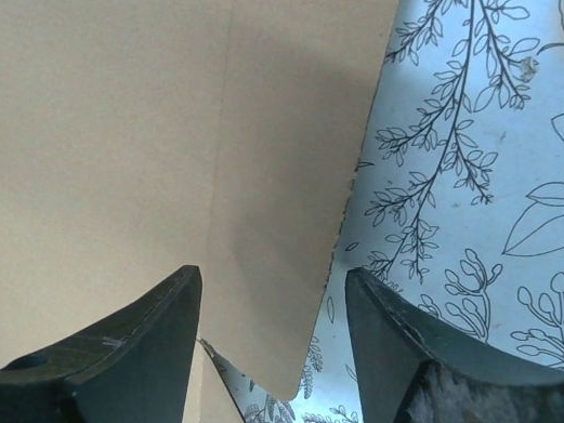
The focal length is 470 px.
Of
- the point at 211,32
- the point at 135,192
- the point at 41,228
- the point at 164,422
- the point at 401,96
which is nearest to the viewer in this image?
the point at 164,422

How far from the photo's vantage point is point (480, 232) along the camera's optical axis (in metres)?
0.129

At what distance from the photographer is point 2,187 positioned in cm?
25.9

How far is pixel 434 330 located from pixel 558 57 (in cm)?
6.8

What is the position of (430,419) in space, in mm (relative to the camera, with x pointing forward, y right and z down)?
(71, 23, 32)

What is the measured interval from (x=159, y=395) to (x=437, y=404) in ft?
0.191

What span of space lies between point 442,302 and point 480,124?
0.055 meters

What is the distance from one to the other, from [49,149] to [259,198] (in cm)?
12.2

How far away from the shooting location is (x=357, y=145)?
0.136 metres

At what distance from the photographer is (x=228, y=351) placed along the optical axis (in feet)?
0.643

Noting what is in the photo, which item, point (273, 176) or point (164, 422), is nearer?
point (164, 422)

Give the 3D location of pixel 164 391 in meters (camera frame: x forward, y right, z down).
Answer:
(0.102, -0.026, 0.040)

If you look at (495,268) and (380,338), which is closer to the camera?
(380,338)

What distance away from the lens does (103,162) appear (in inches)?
7.95

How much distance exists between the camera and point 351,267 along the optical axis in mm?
157

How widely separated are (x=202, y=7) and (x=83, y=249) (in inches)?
5.63

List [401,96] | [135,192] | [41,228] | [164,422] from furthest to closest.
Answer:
[41,228], [135,192], [401,96], [164,422]

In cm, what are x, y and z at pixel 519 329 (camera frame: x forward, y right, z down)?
(13.3, 6.8, 3.4)

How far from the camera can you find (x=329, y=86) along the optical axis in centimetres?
13.4

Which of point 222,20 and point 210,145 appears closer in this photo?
point 222,20

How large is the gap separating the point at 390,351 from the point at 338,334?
0.076m

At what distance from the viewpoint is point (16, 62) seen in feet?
0.688

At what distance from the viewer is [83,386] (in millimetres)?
61
